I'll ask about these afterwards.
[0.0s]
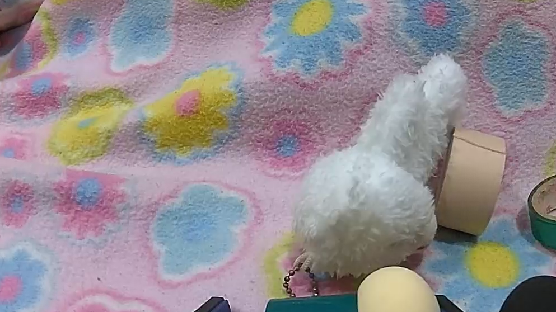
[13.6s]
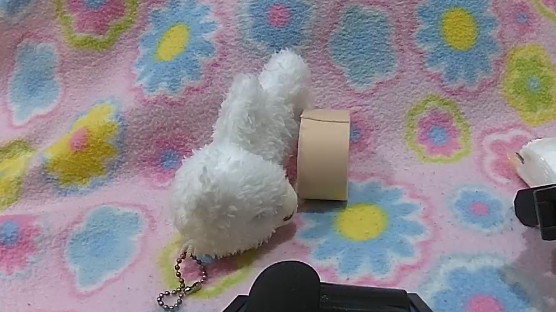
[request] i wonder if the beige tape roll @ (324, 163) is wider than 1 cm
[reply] yes
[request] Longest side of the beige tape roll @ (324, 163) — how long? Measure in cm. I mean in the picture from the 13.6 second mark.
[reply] Probably 4.6 cm.
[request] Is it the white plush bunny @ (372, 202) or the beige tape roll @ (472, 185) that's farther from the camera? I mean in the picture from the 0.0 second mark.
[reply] I think the beige tape roll.
